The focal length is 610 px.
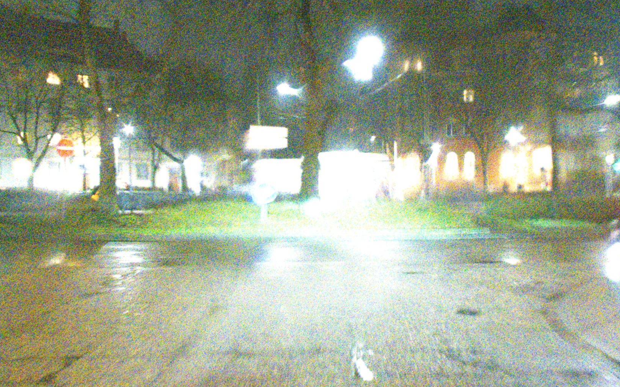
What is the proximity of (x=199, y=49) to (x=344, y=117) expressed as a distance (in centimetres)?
585

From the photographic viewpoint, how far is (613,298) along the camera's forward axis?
6.79m

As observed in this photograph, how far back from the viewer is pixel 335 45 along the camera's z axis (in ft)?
62.0

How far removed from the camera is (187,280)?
10043 mm

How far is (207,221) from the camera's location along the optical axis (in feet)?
59.5

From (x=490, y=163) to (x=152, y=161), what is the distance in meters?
38.2

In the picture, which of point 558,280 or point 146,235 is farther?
point 146,235

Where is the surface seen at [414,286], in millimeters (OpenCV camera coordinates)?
(1544, 1306, 8998)

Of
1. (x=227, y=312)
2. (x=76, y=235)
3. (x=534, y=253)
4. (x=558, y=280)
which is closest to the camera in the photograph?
(x=227, y=312)

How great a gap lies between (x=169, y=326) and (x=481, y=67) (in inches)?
699

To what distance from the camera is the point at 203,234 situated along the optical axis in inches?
689

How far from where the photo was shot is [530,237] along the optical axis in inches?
683

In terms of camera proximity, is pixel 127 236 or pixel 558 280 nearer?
pixel 558 280

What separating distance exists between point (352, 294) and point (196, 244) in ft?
31.9

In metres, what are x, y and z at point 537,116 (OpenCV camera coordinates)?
(7.49, -2.42, 19.84)

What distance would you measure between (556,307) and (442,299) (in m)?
1.42

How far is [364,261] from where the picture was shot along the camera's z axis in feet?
39.1

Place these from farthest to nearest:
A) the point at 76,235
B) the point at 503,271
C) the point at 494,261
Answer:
the point at 76,235 → the point at 494,261 → the point at 503,271

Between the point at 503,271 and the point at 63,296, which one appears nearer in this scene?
the point at 63,296

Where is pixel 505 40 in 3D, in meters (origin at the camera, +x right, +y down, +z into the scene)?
(6.41, -4.80, 19.78)

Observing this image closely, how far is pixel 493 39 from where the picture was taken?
19.0 metres

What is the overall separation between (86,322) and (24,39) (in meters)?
16.0

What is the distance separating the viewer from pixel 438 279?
969 cm
